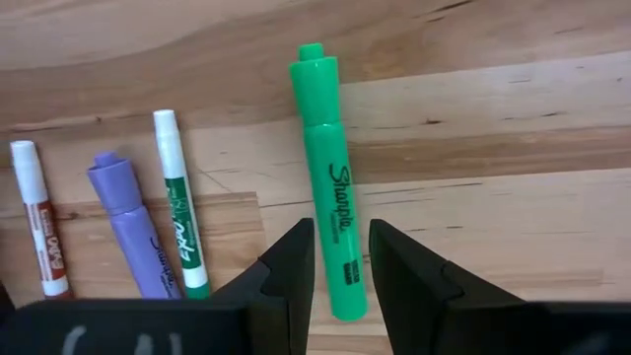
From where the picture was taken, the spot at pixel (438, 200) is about 14.3cm away.
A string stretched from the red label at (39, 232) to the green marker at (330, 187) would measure 16.3cm.
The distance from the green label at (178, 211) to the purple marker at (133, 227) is 2.3cm.
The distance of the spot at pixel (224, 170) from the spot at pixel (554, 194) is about 14.7cm.
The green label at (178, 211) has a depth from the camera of 15.1cm.
